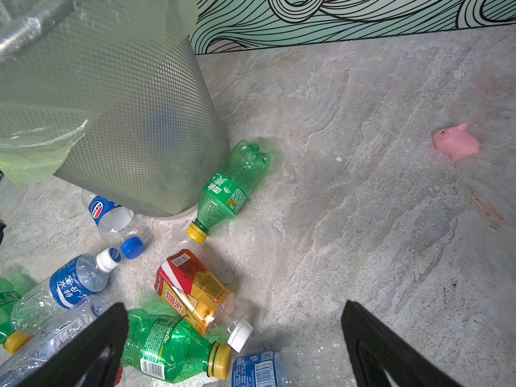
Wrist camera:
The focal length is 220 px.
(1) If the white-capped blue bottle at (82,277) were pushed directly away from the centre of the photo, which way would it move in the image, left or right?
Solution: Left.
(2) If the image centre were the origin and the x-axis pointed left, would the pink pig toy's x value be positive or negative?
Solution: Negative.
(3) Suppose someone rolled the green bottle at (232,184) directly at the white-capped blue bottle at (82,277). Would it head toward the left or right of the photo?
Solution: Left.
(4) From the camera's view, the space between the pink pig toy and the green bottle at (232,184) lies on which side of the green bottle at (232,184), left or right?
Solution: Right.
(5) Using screen coordinates where y increases downward, is the dy needed to move a cursor from the white-capped blue bottle at (82,277) to the pink pig toy negative or positive?
Solution: Negative.
